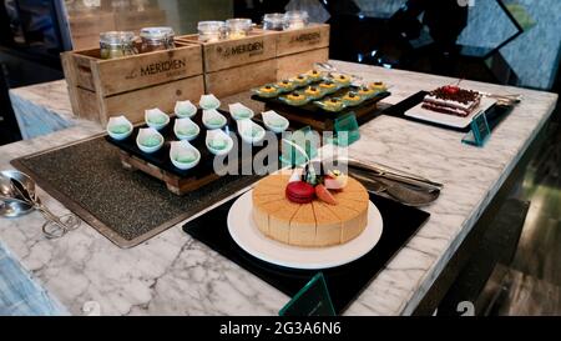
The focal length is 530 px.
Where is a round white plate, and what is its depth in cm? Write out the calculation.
Location: (297, 252)
Edge pixels: (230, 232), (370, 249)
Span in the image = √((370 - 230)² + (249 - 232)²) = 141 px
Real span ≈ 28.3 cm
Distance = focal length · real span / span in the image = 530 · 28.3 / 141 = 106.4 cm
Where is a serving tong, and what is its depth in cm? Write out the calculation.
Location: (393, 182)
Edge pixels: (329, 160), (438, 196)
Span in the image = √((438 - 329)² + (196 - 160)²) = 115 px
Real span ≈ 28.5 cm
Distance = focal length · real span / span in the image = 530 · 28.5 / 115 = 131.3 cm
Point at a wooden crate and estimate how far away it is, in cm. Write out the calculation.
Location: (132, 81)
Edge pixels: (69, 88), (201, 74)
Span in the image = √((201 - 69)² + (88 - 74)²) = 133 px
Real span ≈ 42.1 cm
Distance = focal length · real span / span in the image = 530 · 42.1 / 133 = 167.8 cm
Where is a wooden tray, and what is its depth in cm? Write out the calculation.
Location: (167, 168)
Edge pixels: (121, 161), (277, 146)
Span in the image = √((277 - 121)² + (161 - 146)²) = 157 px
Real span ≈ 38.3 cm
Distance = focal length · real span / span in the image = 530 · 38.3 / 157 = 129.3 cm
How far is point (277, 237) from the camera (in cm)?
106.5
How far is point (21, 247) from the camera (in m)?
1.090
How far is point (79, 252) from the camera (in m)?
1.081
